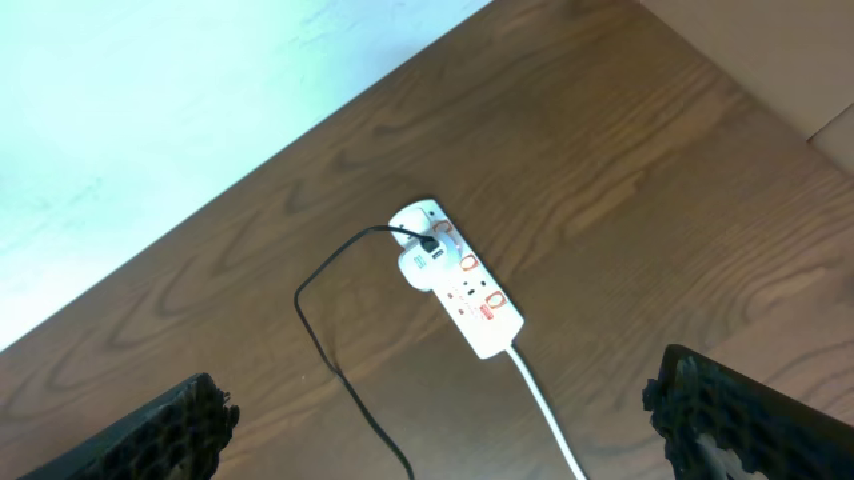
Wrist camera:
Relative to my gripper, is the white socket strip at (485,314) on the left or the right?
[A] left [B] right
B
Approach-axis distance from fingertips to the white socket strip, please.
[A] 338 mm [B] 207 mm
A
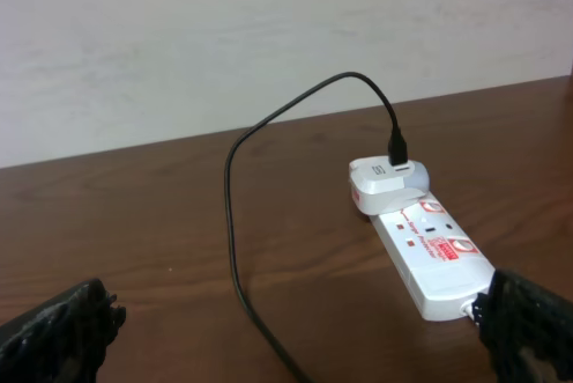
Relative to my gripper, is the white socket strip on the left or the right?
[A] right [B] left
A
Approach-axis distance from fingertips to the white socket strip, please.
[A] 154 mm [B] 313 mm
A
